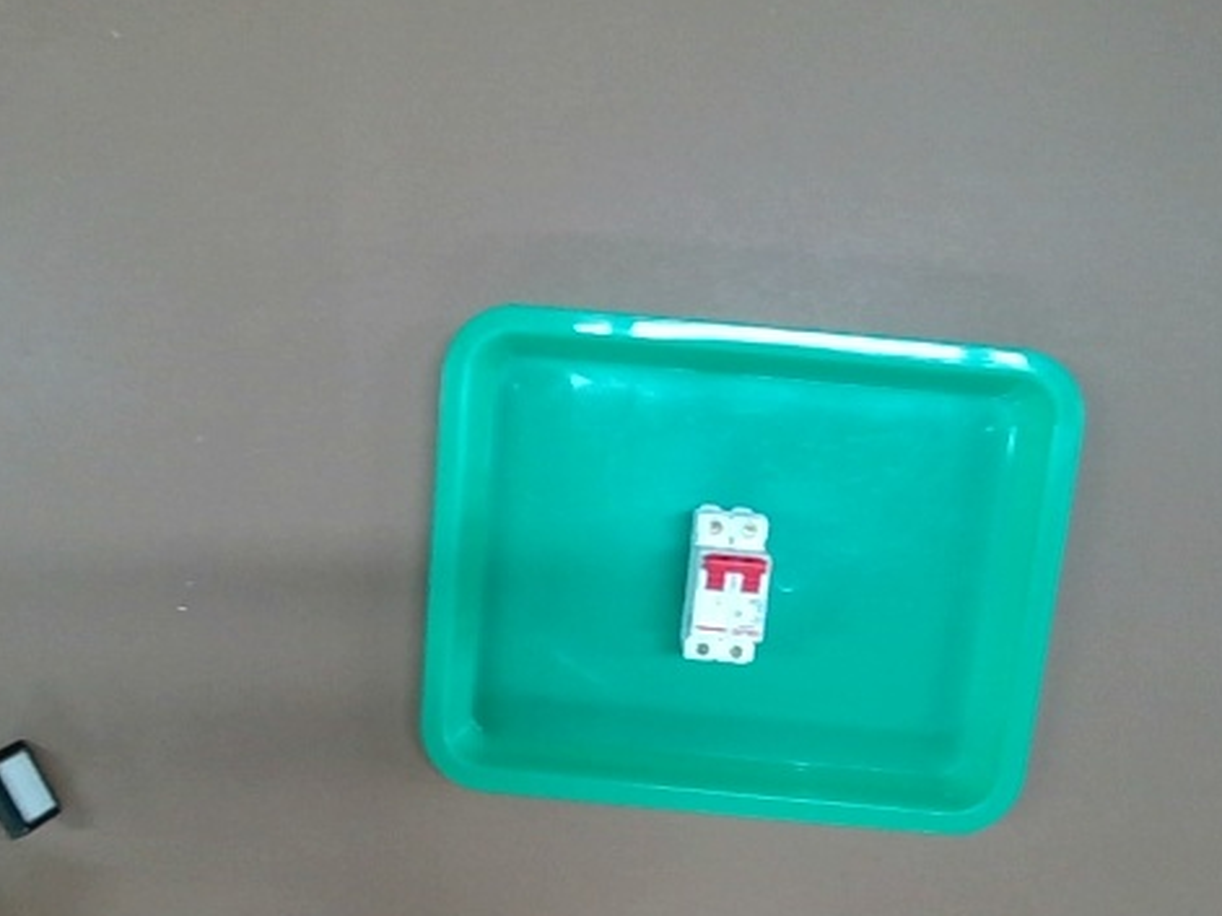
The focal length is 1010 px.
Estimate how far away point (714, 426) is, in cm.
55.0
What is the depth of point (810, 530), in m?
0.56
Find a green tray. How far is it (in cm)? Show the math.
Position in the image: (909, 468)
Edge pixels: (434, 542), (1054, 598)
Span in the image = √((1054 - 434)² + (598 - 542)²) = 623 px
Physical span ≈ 33.3 cm
Depth = focal length × physical span / span in the image = 1010 × 33.3 / 623 = 54.0 cm
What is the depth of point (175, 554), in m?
0.57
